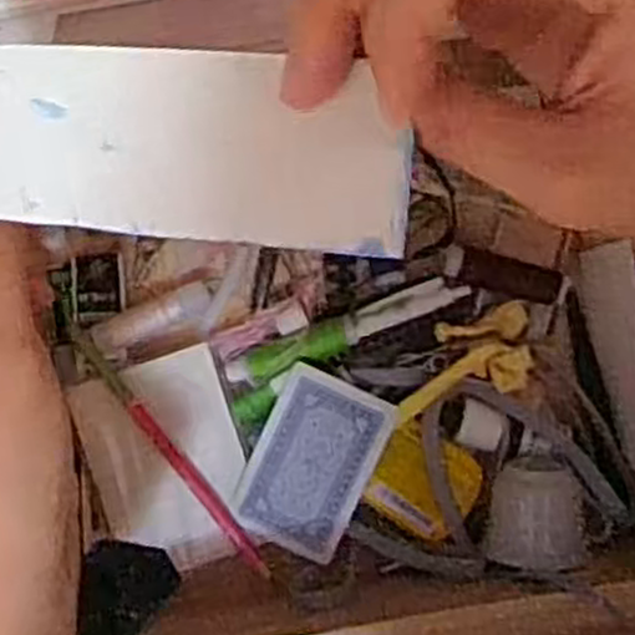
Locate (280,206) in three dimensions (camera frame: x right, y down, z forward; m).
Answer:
(-0.009, -0.028, 0.246)

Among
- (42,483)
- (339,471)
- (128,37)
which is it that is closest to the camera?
(42,483)

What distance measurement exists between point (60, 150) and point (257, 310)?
235 millimetres

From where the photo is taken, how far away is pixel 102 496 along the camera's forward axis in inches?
18.97

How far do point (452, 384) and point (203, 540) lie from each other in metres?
0.143

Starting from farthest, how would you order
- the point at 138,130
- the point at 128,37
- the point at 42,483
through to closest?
1. the point at 128,37
2. the point at 42,483
3. the point at 138,130

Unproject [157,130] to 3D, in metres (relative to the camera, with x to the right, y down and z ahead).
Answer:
(-0.041, -0.048, 0.248)

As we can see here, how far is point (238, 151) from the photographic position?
24.5cm

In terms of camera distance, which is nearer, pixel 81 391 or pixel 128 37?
pixel 128 37

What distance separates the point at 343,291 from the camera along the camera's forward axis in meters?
0.489

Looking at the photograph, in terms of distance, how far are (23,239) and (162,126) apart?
0.188 ft

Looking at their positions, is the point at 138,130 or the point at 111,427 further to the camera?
the point at 111,427

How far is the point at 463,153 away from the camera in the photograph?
0.754ft

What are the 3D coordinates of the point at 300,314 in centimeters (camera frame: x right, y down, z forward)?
(-0.8, -0.2, 48.4)

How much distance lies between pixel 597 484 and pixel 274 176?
0.950 feet

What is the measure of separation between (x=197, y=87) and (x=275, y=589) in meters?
0.295

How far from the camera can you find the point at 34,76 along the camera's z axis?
0.857 ft

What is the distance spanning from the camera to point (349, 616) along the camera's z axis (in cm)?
47.0

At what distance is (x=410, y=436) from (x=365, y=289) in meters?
0.077

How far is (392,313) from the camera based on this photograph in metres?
0.487

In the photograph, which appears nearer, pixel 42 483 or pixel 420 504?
pixel 42 483

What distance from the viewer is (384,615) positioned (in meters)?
0.470

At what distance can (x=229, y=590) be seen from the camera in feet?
1.519
